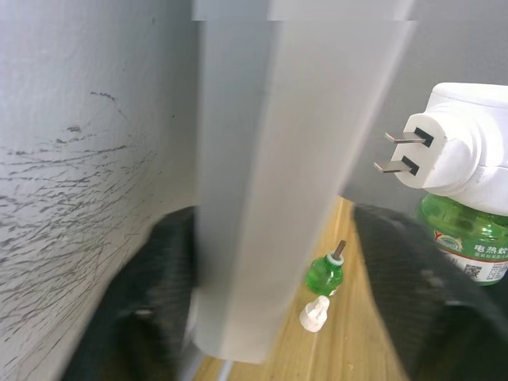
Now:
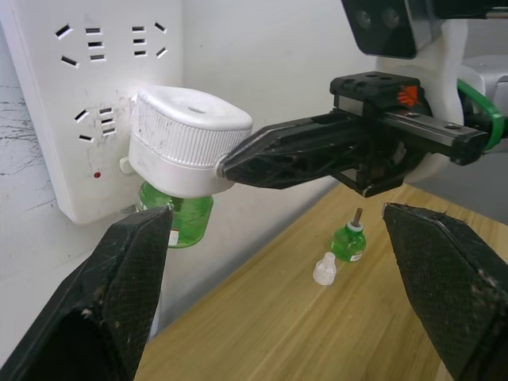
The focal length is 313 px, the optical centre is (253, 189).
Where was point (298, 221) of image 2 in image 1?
hidden
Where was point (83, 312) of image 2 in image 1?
on the gripper
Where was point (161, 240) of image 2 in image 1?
on the gripper
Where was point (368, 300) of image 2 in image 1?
[360, 341]
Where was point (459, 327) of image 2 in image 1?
on the gripper
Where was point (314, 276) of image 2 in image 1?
[304, 324]
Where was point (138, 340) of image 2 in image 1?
on the gripper
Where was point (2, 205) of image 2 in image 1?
out of view
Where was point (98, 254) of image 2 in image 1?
on the gripper
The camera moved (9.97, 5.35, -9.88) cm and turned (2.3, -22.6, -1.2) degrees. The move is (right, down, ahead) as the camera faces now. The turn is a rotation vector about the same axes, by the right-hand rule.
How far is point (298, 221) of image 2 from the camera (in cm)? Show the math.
Same point in image 1: hidden, so can't triangulate
Depth ~ 48.4 cm
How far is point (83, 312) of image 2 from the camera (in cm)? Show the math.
Same point in image 1: it moves with the camera, so can't triangulate
Depth ~ 5.6 cm
